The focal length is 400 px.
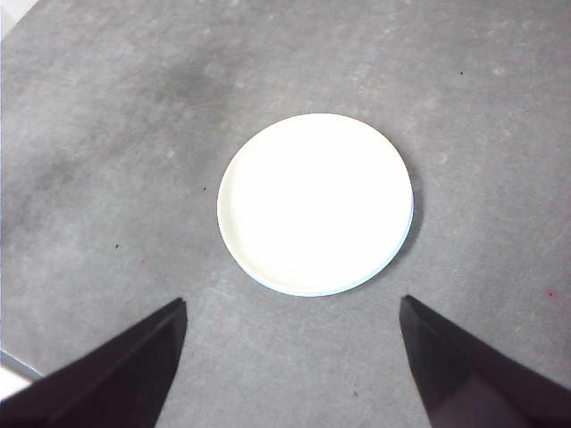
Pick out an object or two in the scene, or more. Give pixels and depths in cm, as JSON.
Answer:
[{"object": "white plate", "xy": [315, 204], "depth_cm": 44.0}]

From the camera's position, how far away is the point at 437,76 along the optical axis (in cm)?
48.8

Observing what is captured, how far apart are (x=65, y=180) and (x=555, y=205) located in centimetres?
57.7

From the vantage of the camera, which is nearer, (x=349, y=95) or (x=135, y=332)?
(x=135, y=332)

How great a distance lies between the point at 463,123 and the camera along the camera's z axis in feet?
1.476

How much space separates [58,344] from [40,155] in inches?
11.14

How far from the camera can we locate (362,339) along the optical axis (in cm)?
37.1

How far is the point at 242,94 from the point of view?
54.8cm

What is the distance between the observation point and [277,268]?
41.2 cm

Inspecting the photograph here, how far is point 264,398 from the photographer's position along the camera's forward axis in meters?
0.367

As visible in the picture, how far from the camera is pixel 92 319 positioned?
1.454 ft

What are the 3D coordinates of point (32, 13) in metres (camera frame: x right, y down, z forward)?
(-0.479, -0.380, 0.769)

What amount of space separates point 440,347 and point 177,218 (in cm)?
41.8

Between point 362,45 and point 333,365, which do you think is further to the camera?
point 362,45

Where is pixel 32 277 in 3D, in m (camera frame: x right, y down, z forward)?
(-0.300, 0.075, 0.487)

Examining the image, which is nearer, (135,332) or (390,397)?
(135,332)

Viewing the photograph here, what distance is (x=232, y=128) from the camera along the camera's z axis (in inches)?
20.57

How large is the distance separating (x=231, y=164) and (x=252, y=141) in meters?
0.039
